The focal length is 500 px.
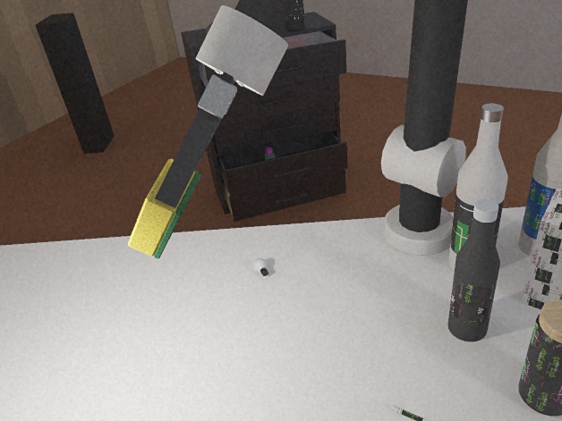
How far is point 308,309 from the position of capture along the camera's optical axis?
0.83 meters

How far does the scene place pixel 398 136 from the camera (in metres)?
0.85

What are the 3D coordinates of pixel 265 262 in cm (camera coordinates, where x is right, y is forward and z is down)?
(-2.6, 90.9, 9.5)

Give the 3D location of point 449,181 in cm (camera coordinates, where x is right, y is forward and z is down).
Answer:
(29.4, 84.0, -5.0)

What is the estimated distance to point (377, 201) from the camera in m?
2.31

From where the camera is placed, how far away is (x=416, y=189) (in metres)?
0.86

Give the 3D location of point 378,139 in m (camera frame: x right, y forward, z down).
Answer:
(0.569, 2.823, -0.407)

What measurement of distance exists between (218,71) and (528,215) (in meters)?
0.64

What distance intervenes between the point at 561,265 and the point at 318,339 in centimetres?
38.3

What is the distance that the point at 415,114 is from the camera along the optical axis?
0.79 metres

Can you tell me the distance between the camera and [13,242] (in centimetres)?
235.5

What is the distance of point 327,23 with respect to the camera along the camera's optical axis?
2053 mm

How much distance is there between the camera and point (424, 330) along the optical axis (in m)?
0.76

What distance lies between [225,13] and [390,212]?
619 mm

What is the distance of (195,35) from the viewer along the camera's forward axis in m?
2.07

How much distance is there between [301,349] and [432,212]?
13.61 inches
